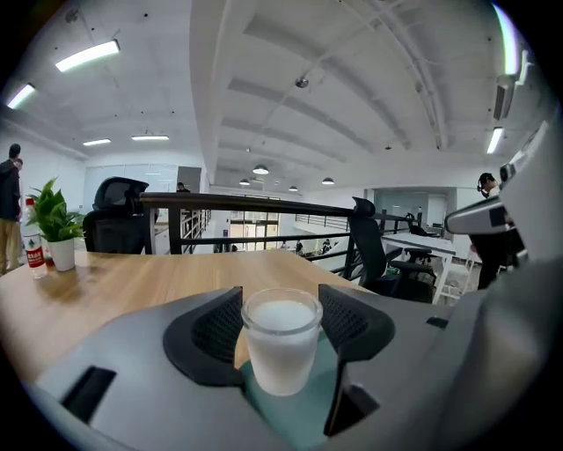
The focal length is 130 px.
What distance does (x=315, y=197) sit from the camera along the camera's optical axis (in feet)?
24.66

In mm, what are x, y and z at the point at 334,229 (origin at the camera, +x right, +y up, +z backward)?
(2918, -291, -6856)

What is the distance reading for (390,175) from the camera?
13.430 feet

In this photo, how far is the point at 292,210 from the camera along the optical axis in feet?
2.88

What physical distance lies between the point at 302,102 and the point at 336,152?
3.24m

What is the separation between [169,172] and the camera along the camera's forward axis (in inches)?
152.64

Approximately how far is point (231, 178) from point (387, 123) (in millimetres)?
7156

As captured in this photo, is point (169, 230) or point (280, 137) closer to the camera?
point (169, 230)

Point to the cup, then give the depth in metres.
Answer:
(281, 342), 0.056 metres

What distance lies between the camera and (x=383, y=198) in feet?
18.44

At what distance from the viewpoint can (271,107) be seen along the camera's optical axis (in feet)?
9.50

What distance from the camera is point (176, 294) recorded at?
0.25m

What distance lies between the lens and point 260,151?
211.50 inches

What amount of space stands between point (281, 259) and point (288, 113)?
4192mm

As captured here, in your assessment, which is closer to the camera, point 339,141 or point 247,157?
point 339,141

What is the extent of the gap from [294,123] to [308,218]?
5612 mm

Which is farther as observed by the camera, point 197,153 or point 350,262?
point 197,153

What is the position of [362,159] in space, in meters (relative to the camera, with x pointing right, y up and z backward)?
(3.625, 2.827, -4.984)
